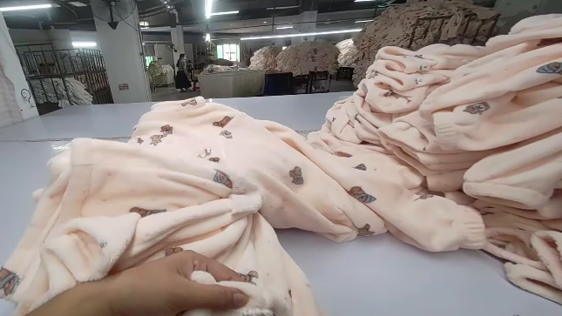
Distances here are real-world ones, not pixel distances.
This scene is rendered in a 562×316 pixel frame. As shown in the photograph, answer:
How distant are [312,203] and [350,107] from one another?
0.652 m

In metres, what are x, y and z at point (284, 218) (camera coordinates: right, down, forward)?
(0.001, 0.131, 0.482)

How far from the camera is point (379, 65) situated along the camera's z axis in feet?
2.875

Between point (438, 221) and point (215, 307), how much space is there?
0.477 metres

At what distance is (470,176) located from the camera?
569 millimetres

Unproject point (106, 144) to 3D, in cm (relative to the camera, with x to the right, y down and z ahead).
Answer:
(-17.9, -1.8, 24.9)

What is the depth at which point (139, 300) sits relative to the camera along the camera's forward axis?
0.597 feet

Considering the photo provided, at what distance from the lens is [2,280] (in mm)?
200

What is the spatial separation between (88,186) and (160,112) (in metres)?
0.299

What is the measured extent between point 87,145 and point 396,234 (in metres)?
0.562

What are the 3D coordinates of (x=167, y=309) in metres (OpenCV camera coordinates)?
(-0.079, 0.147, 0.190)

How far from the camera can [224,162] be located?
42.4cm

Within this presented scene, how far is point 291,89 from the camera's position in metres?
7.236

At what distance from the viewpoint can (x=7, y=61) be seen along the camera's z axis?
4.170 feet

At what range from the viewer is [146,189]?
0.900 feet

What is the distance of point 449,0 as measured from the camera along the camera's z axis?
4.191 m
